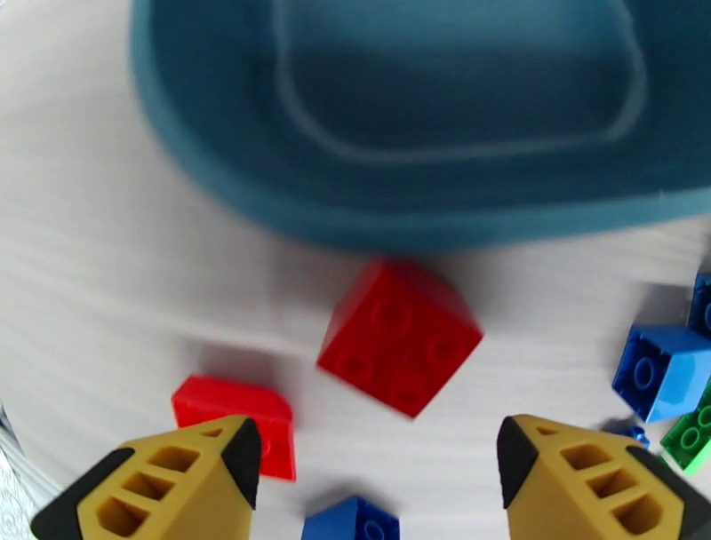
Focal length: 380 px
If paint floods the photo upward from the bottom, does the red lego at 403,330 stay clear of it longer than the blue cube brick at 354,518?
1: yes
2: no
-> 1
If the blue cube brick at 354,518 were perfectly sharp in this shot, would any blur on the red lego at 403,330 come from it being in front of the focus or behind the focus?
1: in front of the focus
2: behind the focus
-> 1
